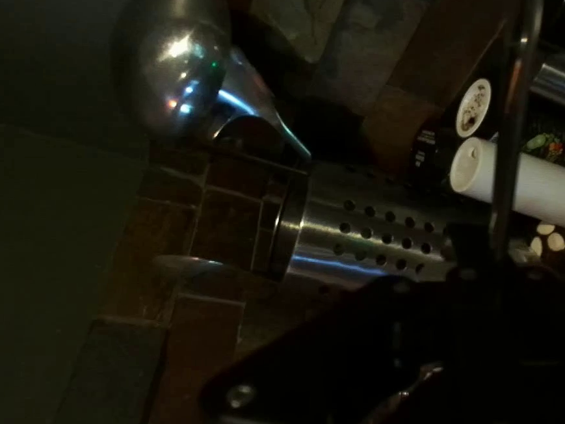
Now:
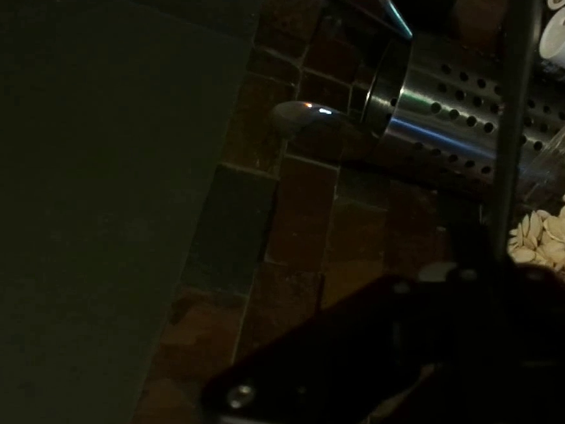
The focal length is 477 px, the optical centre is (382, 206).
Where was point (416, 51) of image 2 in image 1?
[315, 185]
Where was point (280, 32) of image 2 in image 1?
[176, 152]
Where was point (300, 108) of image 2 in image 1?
[187, 259]
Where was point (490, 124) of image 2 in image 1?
[403, 261]
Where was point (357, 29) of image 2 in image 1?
[260, 148]
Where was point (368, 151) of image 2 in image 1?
[270, 293]
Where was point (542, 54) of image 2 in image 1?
[453, 186]
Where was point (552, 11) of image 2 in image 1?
[461, 138]
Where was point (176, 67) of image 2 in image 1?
[51, 201]
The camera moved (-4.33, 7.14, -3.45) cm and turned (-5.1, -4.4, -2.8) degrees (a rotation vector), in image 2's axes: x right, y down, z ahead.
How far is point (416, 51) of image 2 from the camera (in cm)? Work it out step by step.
Same point in image 1: (315, 185)
Lens distortion: small
Corrected for the turn = (315, 185) rotated by (5.1, 4.4, 2.8) degrees = (354, 140)
Parallax in y = 140 - 51 = 89 px
Pixels from centre = 140 - 206 = -66 px
Depth = (focal length · move down - pixels from centre · move ahead) / parallax = (477 · 7.14 - (-66) · (-3.45)) / 89 = (3405.78 - 227.7) / 89 = 3178.08 / 89 = 35.7 cm
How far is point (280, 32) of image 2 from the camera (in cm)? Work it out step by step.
Same point in image 1: (176, 152)
Lens distortion: small
Corrected for the turn = (176, 152) rotated by (5.1, 4.4, 2.8) degrees = (219, 102)
Parallax in y = 102 - 32 = 70 px
Pixels from centre = 102 - 206 = -104 px
Depth = (focal length · move down - pixels from centre · move ahead) / parallax = (477 · 7.14 - (-104) · (-3.45)) / 70 = (3405.78 - 358.8) / 70 = 3046.98 / 70 = 43.5 cm
